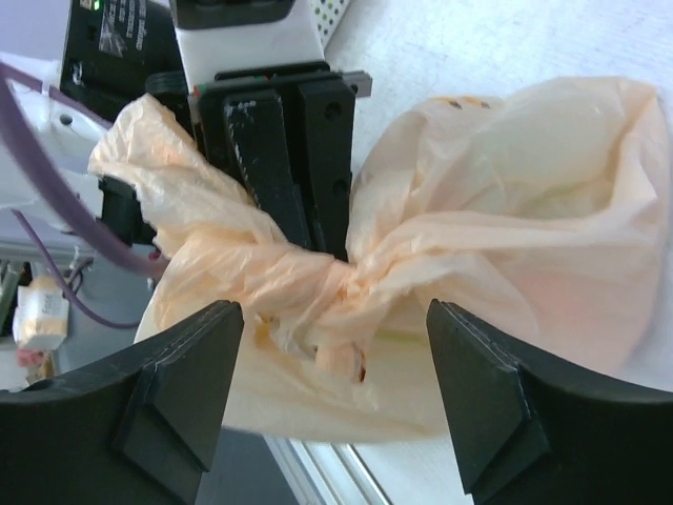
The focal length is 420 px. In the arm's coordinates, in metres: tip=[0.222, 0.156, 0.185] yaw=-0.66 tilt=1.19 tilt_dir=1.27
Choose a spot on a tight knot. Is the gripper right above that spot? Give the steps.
Tight knot: pixel (307, 277)
Spot straight below the gripper: (507, 316)
Error right in the picture ≈ -0.012 m
Error up in the picture ≈ 0.011 m
Picture right, in the arm's axes = (cos(yaw), sin(yaw)) = (cos(-0.66), sin(-0.66)) = (0.790, -0.613)
Picture up, in the arm's axes = (-sin(yaw), cos(yaw)) = (0.613, 0.790)
Move = error right * picture right + error up * picture up = -0.012 * (0.790, -0.613) + 0.011 * (0.613, 0.790) = (-0.003, 0.016) m
Goal = tip + move = (0.222, 0.156) + (-0.003, 0.016) = (0.219, 0.172) m
Distance to move = sqrt((-0.003)^2 + 0.016^2) = 0.016 m
Lined up (within 0.02 m)? 0.016 < 0.02, so yes
